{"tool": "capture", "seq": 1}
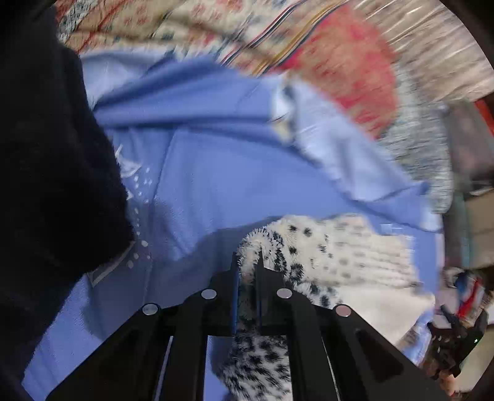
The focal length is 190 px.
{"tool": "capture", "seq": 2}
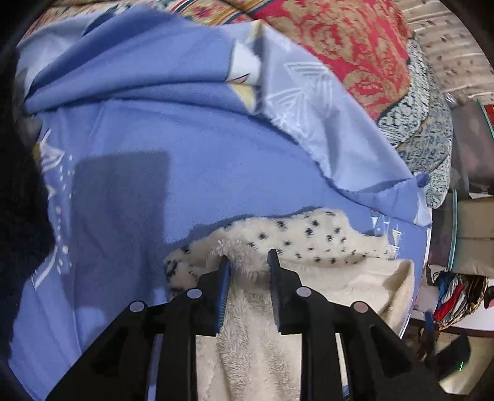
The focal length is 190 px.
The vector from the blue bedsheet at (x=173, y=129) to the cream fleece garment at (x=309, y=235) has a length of one hundred fifty-five millimetres.
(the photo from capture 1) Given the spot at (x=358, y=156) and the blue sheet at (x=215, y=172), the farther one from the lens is the spot at (x=358, y=156).
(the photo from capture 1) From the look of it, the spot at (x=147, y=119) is one hundred sixty-three millimetres from the camera.
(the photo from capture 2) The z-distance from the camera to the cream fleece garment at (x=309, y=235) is one hundred seventy-four millimetres.
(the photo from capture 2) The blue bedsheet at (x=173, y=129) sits one hundred thirty-nine millimetres from the camera.
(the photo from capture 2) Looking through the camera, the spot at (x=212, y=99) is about one hundred forty-five millimetres away.
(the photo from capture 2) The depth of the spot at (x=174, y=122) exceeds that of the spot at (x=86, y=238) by thirty-five millimetres.
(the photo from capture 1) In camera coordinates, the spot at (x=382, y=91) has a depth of two hundred twenty-three millimetres.
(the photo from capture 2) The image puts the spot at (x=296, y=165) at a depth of one hundred ninety-six millimetres.
